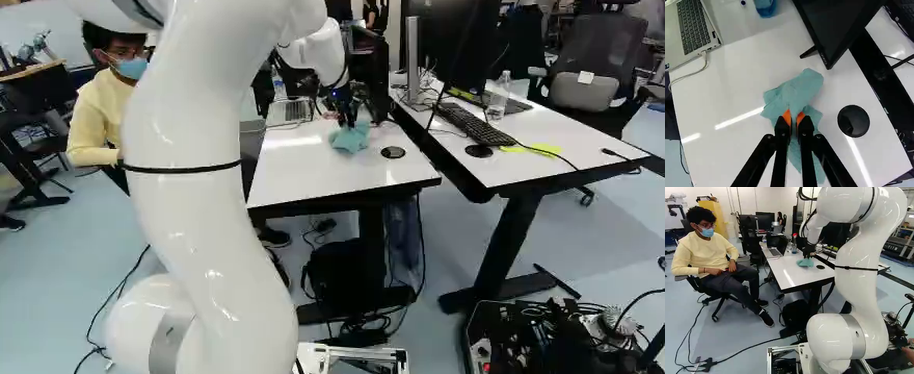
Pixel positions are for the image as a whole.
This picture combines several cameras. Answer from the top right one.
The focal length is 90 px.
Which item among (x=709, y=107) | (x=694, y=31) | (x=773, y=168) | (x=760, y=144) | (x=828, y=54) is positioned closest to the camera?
(x=760, y=144)

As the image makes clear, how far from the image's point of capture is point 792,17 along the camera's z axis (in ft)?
1.064

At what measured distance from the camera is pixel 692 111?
27.9cm

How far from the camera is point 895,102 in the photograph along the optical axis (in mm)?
274

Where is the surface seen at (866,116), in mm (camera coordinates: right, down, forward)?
(206, 57, 263)

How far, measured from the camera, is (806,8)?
0.229 m

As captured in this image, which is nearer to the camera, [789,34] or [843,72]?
[843,72]

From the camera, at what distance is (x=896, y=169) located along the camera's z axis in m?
0.238

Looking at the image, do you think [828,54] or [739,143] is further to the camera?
[739,143]

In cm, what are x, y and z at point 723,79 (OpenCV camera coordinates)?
(-22.2, -5.7, 29.4)

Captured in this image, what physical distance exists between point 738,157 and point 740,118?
107 mm

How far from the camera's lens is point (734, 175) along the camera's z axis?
248 millimetres

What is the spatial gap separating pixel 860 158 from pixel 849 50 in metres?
0.320

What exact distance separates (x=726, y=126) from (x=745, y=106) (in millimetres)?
77

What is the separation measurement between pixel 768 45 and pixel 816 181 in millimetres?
351

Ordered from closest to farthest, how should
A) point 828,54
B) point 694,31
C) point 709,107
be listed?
point 828,54 < point 709,107 < point 694,31

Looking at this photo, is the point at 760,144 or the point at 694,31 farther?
the point at 694,31

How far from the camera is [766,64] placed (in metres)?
0.299

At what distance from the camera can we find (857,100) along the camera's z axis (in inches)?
10.70

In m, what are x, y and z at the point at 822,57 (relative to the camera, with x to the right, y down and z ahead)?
(0.075, -0.103, 0.244)

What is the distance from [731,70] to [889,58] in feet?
1.641

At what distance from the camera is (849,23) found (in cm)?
13.1

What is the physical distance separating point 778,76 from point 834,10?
0.197 m
